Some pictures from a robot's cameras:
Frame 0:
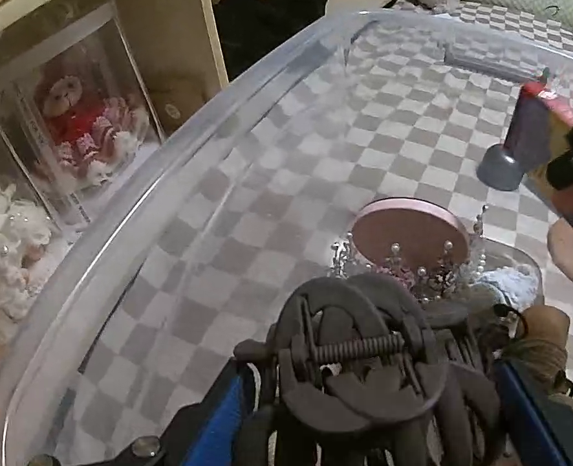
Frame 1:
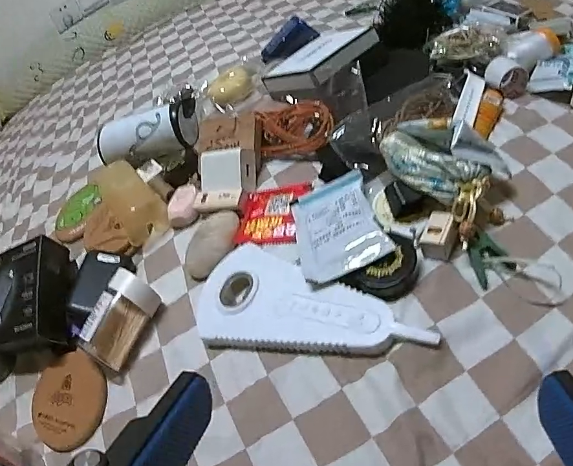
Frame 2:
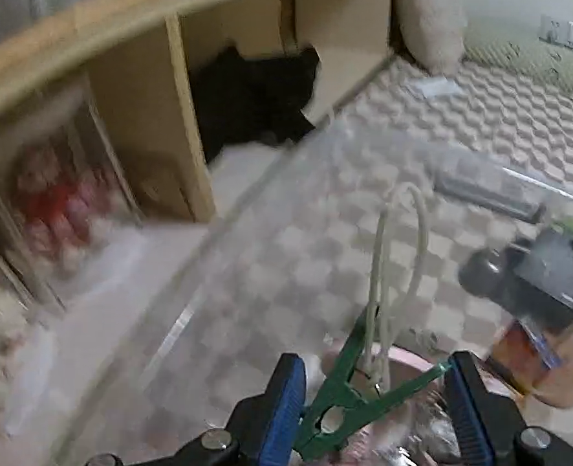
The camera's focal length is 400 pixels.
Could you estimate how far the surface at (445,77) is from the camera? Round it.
87 cm
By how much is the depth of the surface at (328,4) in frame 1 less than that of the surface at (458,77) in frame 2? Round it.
21 cm
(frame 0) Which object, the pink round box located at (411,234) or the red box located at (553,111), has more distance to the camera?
the pink round box
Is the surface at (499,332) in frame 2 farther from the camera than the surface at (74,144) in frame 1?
no
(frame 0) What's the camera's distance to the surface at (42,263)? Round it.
35 cm
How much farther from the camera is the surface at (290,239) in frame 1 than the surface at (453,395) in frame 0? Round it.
25 cm
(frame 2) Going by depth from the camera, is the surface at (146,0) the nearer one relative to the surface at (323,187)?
yes
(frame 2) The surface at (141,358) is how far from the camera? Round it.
37 cm
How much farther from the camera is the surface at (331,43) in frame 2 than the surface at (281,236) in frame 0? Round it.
56 cm
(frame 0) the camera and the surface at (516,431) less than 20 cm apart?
yes
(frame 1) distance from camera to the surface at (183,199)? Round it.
41 cm
